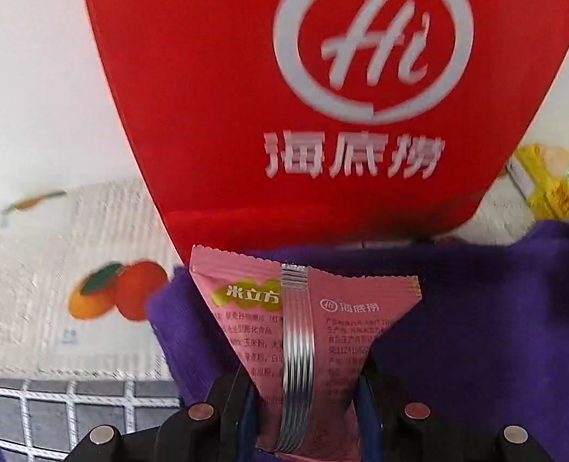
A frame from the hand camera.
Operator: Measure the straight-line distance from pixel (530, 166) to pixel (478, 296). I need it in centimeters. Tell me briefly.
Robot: The estimated distance from pixel (478, 296) to pixel (530, 166) is 17.2 centimeters.
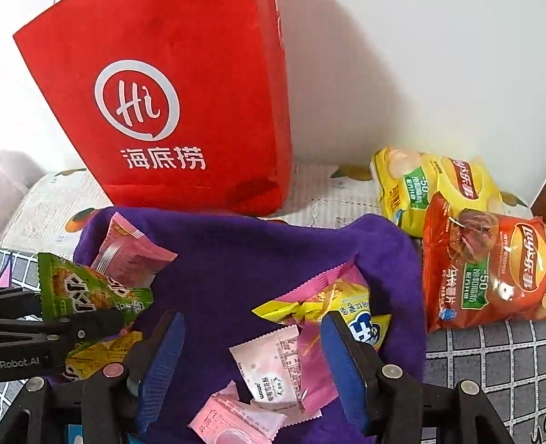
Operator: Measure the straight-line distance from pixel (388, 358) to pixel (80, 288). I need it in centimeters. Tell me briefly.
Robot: The estimated distance from pixel (80, 288) to pixel (388, 358) is 22.4 centimeters.
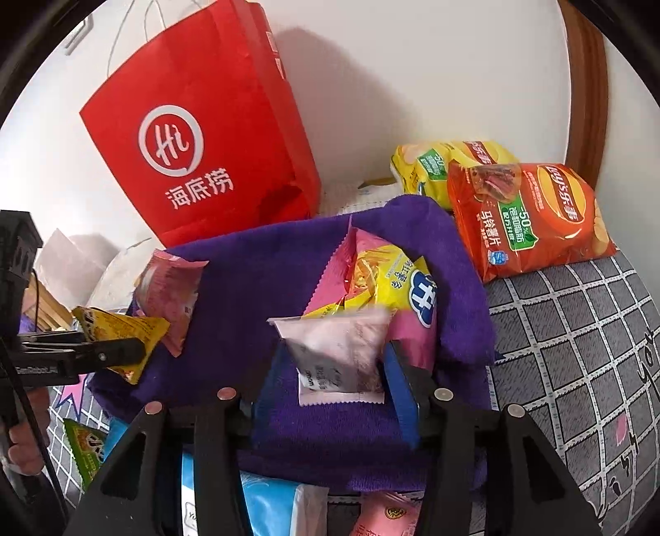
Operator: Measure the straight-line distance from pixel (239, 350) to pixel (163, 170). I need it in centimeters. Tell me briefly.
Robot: The estimated distance from pixel (163, 170) to pixel (239, 350) is 21.0 centimeters.
